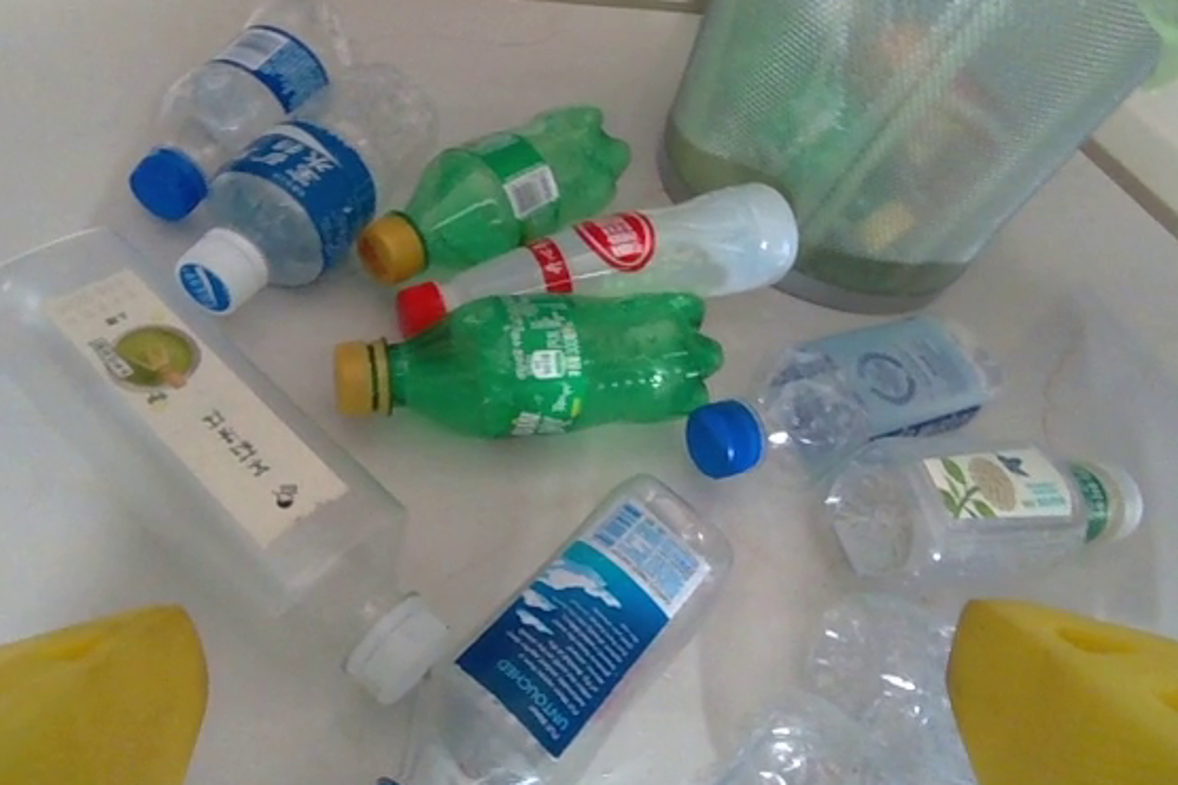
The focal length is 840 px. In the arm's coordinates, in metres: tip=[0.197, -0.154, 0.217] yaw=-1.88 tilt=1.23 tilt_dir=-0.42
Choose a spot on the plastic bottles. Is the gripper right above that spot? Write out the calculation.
Plastic bottles: pixel (540, 363)
Where the gripper would land: below the image
Error right in the image ≈ 0.031 m
Error up in the image ≈ 0.180 m
Image right, in the arm's axes = (cos(yaw), sin(yaw)) = (cos(-1.88), sin(-1.88)) = (-0.304, -0.953)
Image up, in the arm's axes = (-sin(yaw), cos(yaw)) = (0.953, -0.304)
Move = error right × image right + error up × image up = 0.031 × (-0.304, -0.953) + 0.180 × (0.953, -0.304) = (0.162, -0.084) m
Goal = tip + move = (0.197, -0.154) + (0.162, -0.084) = (0.359, -0.238) m
Length of the move = √(0.162² + (-0.084)²) = 0.182 m
Lined up (within 0.02 m)? 0.182 ≥ 0.02, so no
